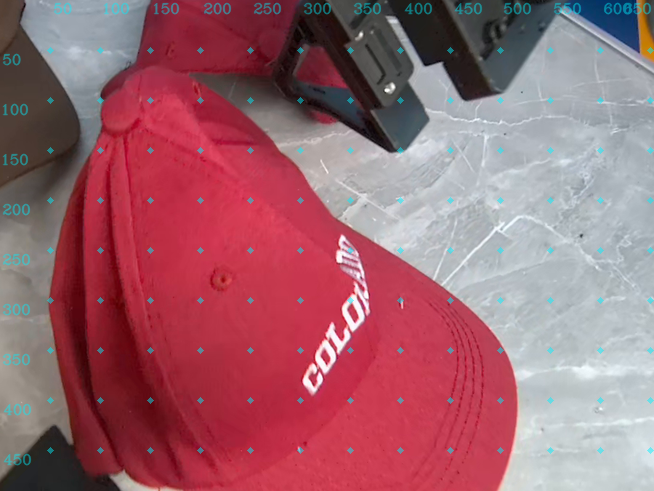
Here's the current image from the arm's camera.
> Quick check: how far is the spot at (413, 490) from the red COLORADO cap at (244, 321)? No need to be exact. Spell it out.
one hundred eighteen millimetres
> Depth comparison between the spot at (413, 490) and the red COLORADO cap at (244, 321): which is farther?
the spot at (413, 490)
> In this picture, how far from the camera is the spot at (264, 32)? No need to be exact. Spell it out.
two hundred seventy-six millimetres
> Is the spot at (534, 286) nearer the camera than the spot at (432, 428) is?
no
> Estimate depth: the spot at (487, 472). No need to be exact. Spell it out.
two hundred forty-eight millimetres
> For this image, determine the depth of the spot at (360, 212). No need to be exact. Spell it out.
three hundred fifty-five millimetres
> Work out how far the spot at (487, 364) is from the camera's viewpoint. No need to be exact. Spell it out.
two hundred seventy-four millimetres
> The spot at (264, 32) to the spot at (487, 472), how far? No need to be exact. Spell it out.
two hundred thirty-eight millimetres
